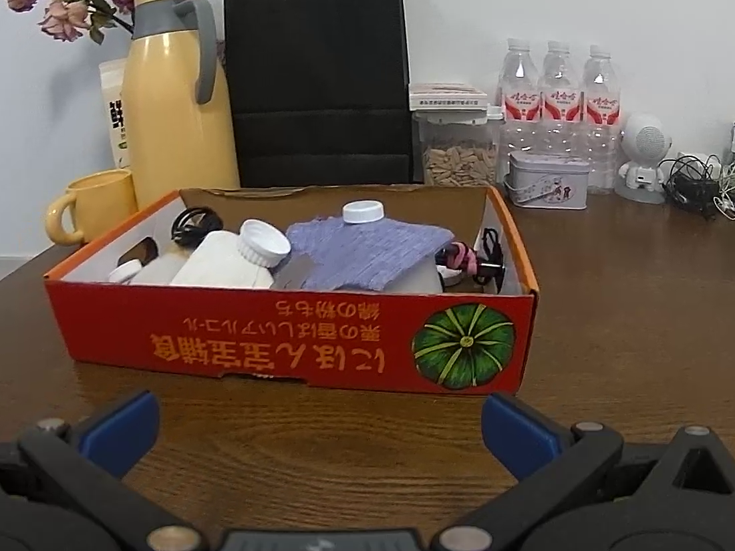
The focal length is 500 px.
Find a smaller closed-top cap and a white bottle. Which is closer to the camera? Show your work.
Smaller closed-top cap: at (262, 245), depth ≈ 36.8 cm
White bottle: at (601, 85), depth ≈ 59.8 cm
Depths: 36.8 < 59.8
Closer to the camera: smaller closed-top cap
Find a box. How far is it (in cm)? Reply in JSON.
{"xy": [381, 342], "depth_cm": 28.0}
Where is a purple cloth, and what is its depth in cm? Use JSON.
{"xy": [352, 254], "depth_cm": 30.9}
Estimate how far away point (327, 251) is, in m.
0.365
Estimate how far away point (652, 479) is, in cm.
6.2
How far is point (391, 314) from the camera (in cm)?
27.0
